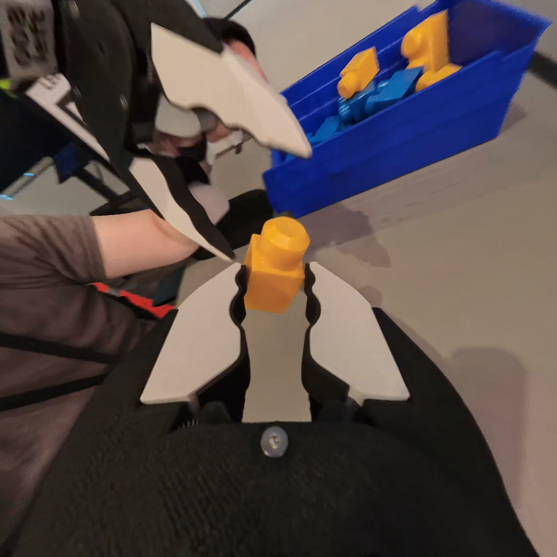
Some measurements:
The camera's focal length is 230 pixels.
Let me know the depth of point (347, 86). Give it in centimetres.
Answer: 34.0 centimeters.
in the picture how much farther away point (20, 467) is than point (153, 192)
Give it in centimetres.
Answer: 9.5 centimeters.
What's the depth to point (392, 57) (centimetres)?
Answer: 36.0 centimeters.
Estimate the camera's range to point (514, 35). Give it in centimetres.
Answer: 22.6 centimeters.
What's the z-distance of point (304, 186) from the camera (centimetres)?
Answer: 32.0 centimeters.
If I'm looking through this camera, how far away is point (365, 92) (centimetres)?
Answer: 34.2 centimeters.
